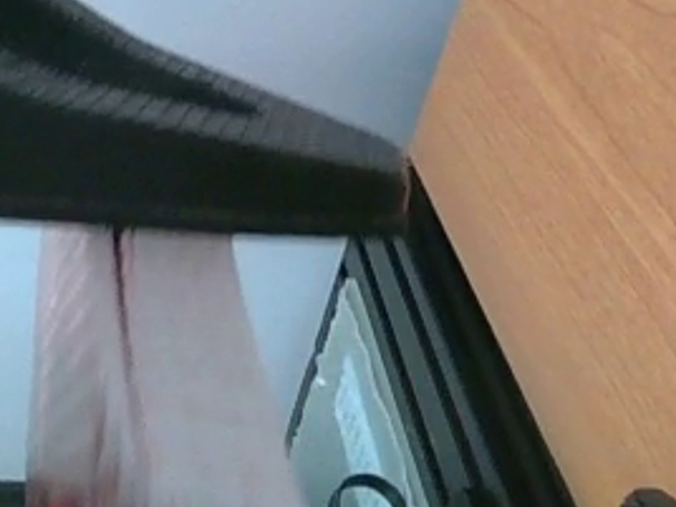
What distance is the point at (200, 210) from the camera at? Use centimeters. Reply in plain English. From the viewpoint of this photo, the point at (200, 210) is 8.2 centimeters away.
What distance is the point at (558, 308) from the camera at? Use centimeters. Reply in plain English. From the viewpoint of this photo, the point at (558, 308) is 34.4 centimeters away.
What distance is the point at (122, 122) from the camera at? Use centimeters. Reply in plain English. From the viewpoint of this photo, the point at (122, 122) is 7.7 centimeters away.
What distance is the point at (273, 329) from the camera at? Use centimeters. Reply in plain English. From the viewpoint of this photo, the point at (273, 329) is 62.2 centimeters away.
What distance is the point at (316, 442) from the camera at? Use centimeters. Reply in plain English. From the viewpoint of this photo, the point at (316, 442) is 59.8 centimeters away.
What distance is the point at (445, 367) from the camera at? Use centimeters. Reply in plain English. From the viewpoint of this photo, the point at (445, 367) is 43.5 centimeters away.
